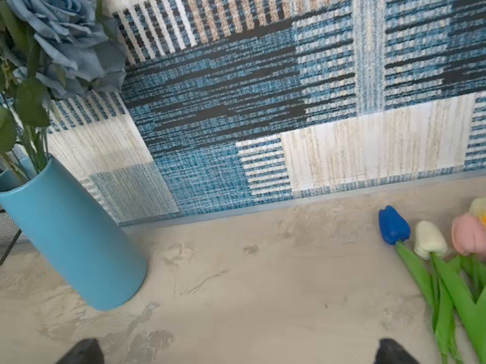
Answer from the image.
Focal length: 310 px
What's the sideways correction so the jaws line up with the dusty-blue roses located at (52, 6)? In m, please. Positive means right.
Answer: -0.148
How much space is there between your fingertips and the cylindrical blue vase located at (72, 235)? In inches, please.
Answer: 13.4
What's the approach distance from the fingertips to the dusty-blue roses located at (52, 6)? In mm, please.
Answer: 228
